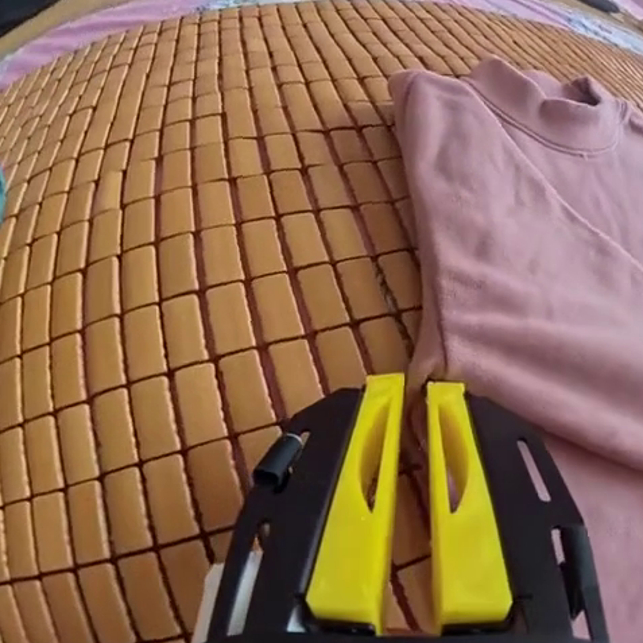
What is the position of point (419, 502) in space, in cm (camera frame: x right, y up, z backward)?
(4.5, -8.7, -16.6)

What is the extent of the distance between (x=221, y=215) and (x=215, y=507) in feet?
0.597

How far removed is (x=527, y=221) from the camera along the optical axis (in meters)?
0.244

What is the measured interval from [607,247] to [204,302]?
0.296 metres

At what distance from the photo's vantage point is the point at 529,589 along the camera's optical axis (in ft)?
0.163

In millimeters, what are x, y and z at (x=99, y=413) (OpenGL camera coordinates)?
(-129, -46, -198)

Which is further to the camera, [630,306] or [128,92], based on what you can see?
[128,92]

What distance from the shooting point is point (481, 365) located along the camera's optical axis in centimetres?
18.9

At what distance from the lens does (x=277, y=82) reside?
1.125ft

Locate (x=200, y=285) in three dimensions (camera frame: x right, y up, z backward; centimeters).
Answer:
(-7.4, 2.3, -23.3)

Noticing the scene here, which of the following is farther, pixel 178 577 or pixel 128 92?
pixel 128 92

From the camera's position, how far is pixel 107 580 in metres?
0.155

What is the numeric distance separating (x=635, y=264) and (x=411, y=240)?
0.188 meters

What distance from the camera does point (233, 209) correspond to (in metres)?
0.261

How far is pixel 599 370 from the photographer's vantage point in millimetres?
186

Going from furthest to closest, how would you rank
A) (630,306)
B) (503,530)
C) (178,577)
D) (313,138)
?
(313,138)
(630,306)
(178,577)
(503,530)

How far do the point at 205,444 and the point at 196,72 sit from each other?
376mm

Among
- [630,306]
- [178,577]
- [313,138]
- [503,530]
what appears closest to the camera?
[503,530]

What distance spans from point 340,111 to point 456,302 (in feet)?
0.715

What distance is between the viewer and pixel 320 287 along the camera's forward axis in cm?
23.3

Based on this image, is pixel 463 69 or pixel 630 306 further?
pixel 463 69

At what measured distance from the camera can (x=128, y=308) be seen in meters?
0.226

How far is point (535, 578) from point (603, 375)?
188 millimetres
